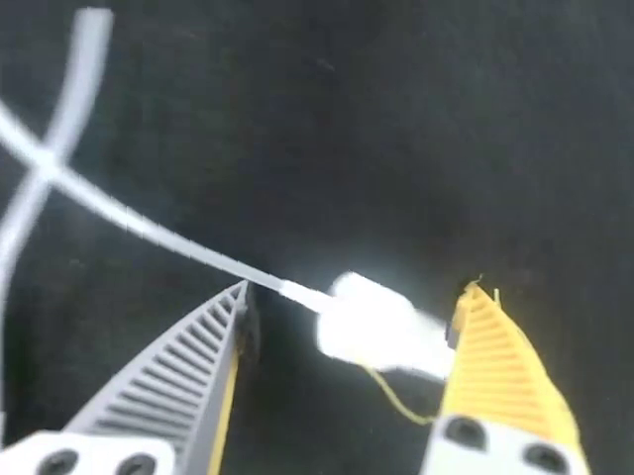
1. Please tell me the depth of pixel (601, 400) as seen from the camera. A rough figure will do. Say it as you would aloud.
Seven inches.
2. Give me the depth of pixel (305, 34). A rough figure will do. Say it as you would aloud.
Six inches.
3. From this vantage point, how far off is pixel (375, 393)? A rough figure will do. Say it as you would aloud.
Six inches.
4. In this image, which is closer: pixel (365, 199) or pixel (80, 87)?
Pixel (80, 87).
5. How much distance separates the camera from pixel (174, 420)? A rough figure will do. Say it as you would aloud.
Three inches.
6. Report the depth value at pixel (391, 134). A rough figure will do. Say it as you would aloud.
Six inches.
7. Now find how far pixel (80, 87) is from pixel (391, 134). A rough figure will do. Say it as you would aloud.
Four inches.
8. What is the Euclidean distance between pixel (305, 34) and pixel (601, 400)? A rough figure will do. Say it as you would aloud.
Seven inches.
